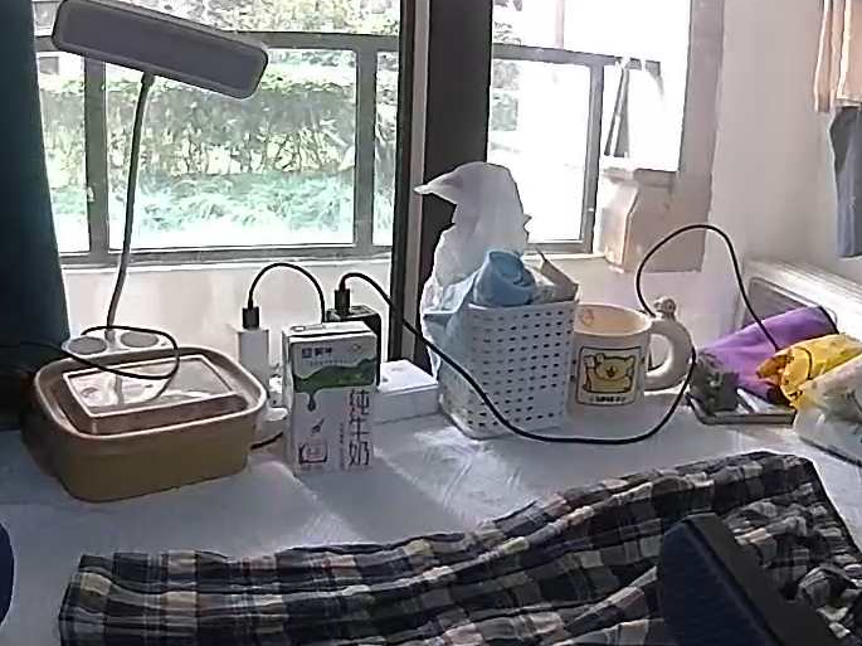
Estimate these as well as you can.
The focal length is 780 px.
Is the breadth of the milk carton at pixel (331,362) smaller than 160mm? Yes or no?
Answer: Yes
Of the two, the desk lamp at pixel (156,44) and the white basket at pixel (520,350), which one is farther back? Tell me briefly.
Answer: The white basket, it's more distant.
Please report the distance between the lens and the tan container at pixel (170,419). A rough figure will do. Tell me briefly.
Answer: 532mm, roughly.
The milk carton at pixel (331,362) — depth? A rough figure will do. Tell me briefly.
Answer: Estimated at 557mm.
